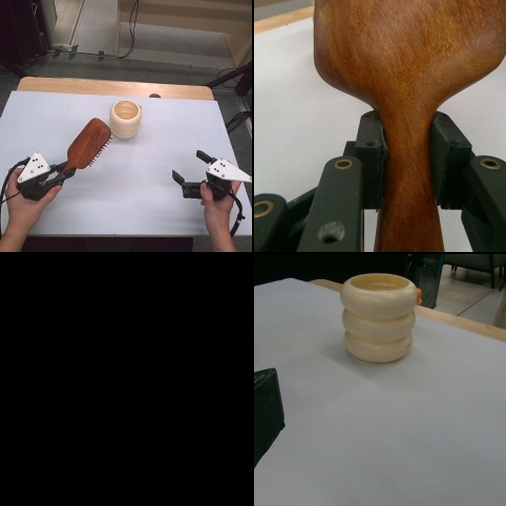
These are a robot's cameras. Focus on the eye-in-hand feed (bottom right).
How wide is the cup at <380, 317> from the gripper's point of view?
about 9.8 centimeters
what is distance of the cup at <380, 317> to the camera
about 28.1 centimeters
